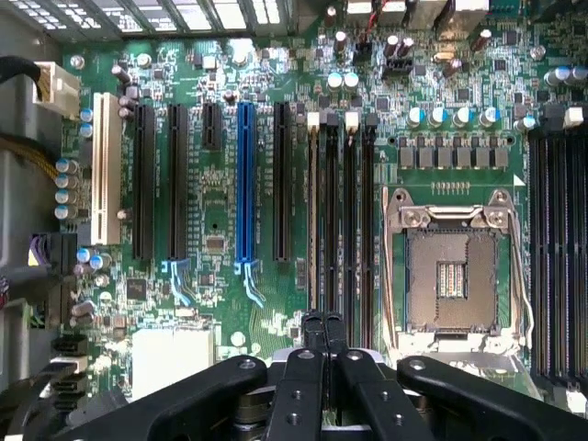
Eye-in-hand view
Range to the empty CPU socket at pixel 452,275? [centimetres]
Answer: 20.1 centimeters
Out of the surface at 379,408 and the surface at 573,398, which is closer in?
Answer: The surface at 379,408
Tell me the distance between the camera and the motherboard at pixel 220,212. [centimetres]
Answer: 21.2 centimeters
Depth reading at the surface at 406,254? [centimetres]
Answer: 20.2 centimeters
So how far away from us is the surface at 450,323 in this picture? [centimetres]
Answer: 20.0 centimeters
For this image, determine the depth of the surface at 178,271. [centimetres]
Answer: 20.1 centimeters
